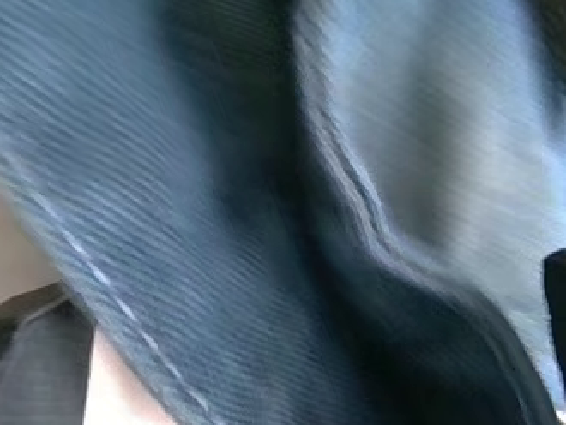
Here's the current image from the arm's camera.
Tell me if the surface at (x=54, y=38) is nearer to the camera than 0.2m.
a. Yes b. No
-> a.
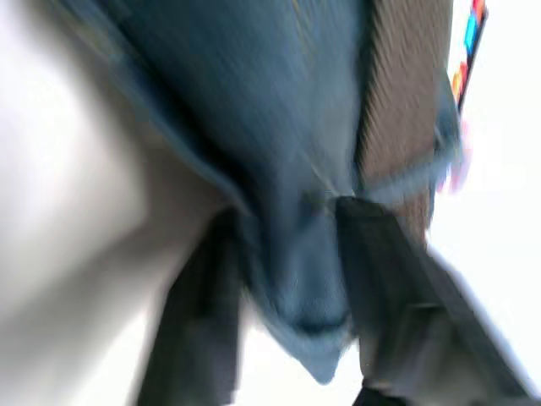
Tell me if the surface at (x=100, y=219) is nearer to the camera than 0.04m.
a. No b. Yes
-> a.
